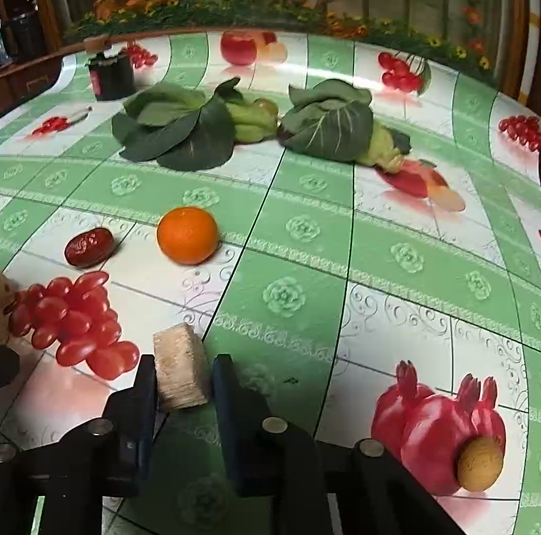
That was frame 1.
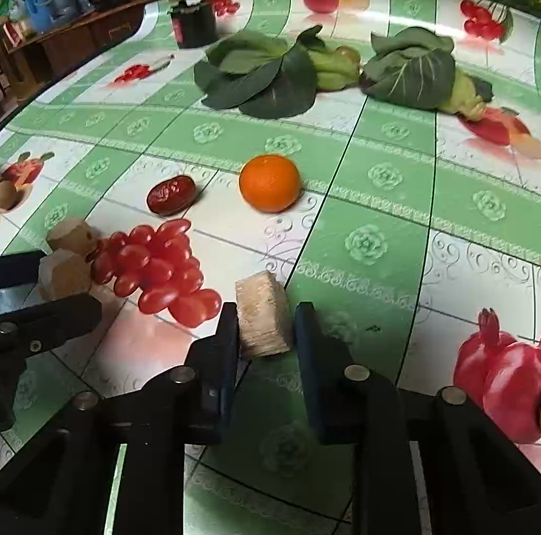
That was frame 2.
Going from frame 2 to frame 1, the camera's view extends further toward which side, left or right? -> right
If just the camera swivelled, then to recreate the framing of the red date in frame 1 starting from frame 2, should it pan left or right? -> right
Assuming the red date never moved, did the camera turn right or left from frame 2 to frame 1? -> right
